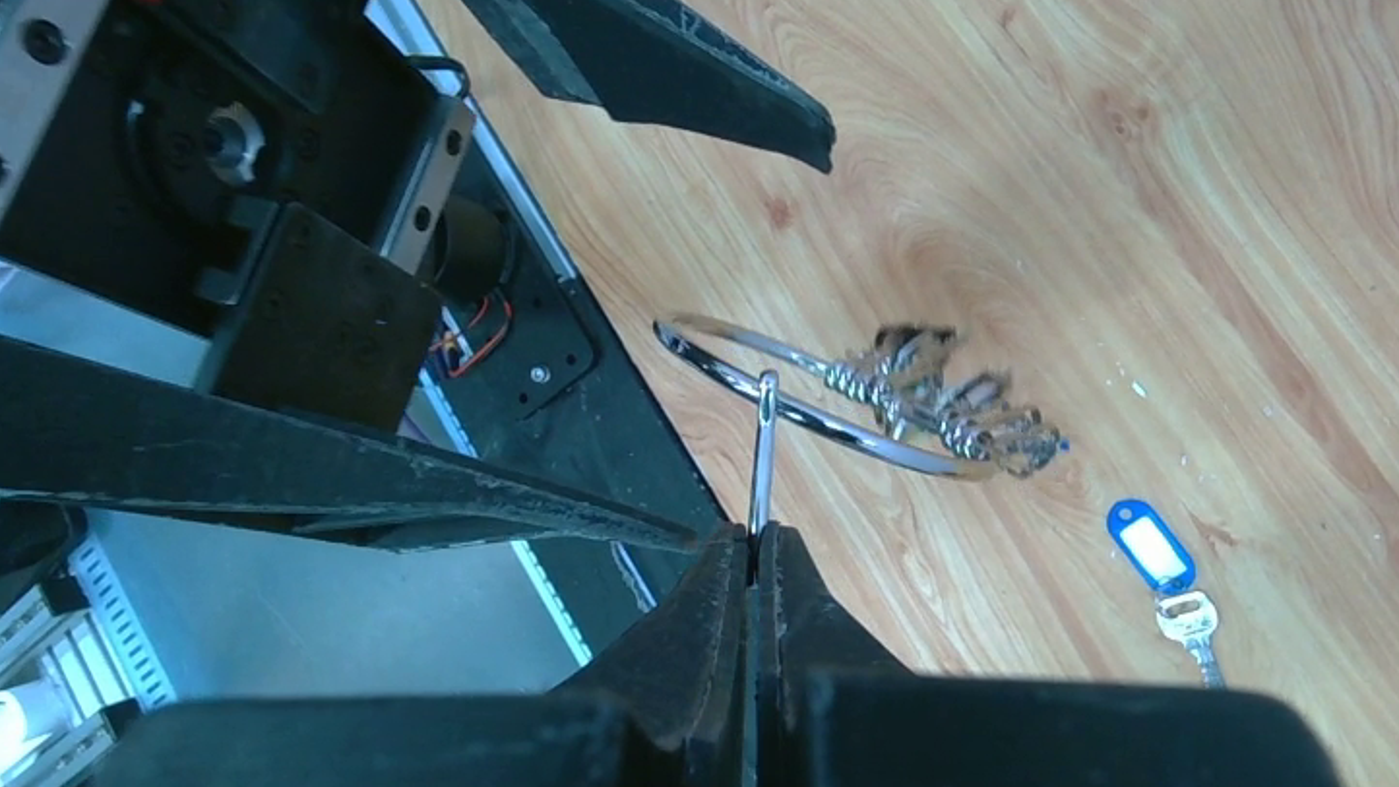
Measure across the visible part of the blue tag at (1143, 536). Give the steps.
Actual size ≈ 5.0 cm
Opposite edges: (1116, 503), (1185, 589)
Size in the image = √((1185 − 1116)² + (589 − 503)²) = 110 px
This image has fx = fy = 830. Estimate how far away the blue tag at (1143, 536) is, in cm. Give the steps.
Distance from the camera = focal length × actual size ÷ size in the image = 830 × 5.0 ÷ 110 = 37.7 cm
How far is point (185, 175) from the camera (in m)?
0.139
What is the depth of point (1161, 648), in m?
0.392
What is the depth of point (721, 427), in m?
0.460
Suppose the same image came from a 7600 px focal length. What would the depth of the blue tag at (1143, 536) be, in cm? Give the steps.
Distance from the camera = focal length × actual size ÷ size in the image = 7600 × 5.0 ÷ 110 = 345.5 cm
